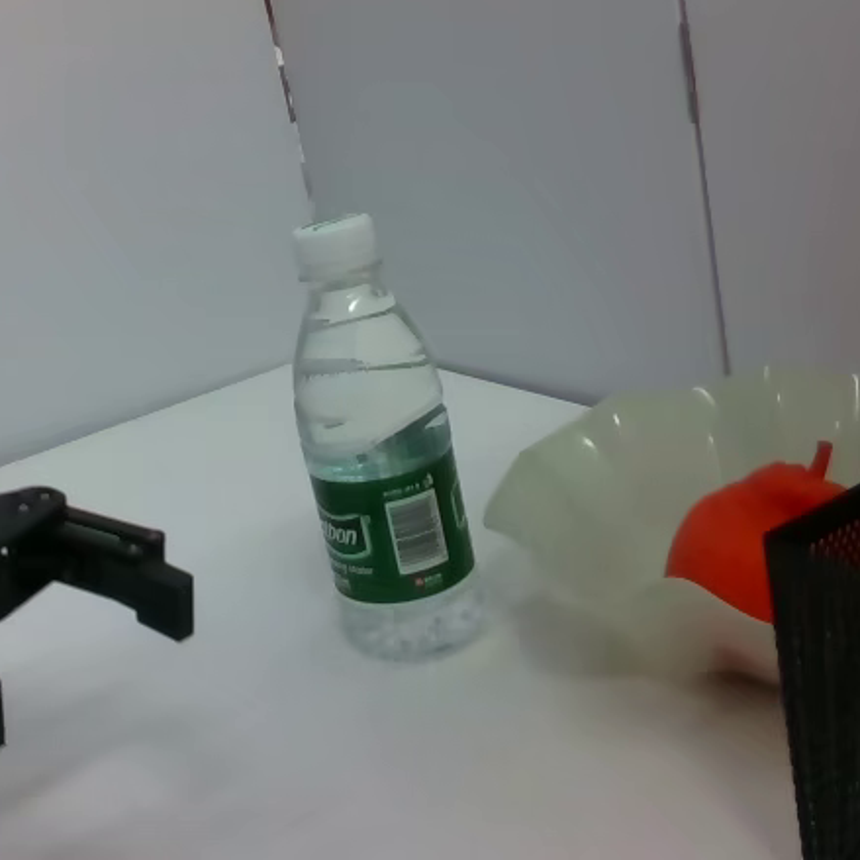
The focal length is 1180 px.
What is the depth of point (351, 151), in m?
0.871
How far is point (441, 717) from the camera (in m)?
0.440
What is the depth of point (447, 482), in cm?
46.5
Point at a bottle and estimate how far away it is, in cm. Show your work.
Position in the image: (390, 488)
Edge pixels: (328, 221), (425, 657)
Size in pixels = √((425 − 328)² + (657 − 221)²) = 447 px
True size ≈ 17.7 cm
Depth = focal length × true size / size in pixels = 1180 × 17.7 / 447 = 46.7 cm
